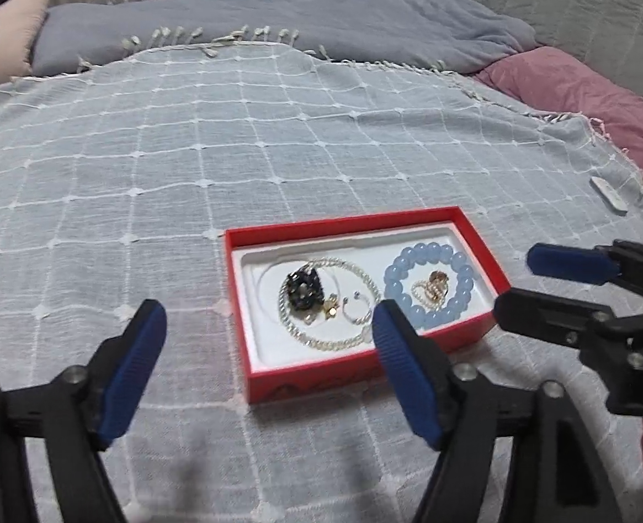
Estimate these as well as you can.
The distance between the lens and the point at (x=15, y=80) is 394 mm.
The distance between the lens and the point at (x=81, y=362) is 172 mm.
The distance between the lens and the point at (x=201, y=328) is 213 mm.
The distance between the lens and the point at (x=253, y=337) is 173 mm.
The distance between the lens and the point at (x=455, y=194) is 366 mm.
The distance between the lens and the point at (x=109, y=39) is 490 mm.
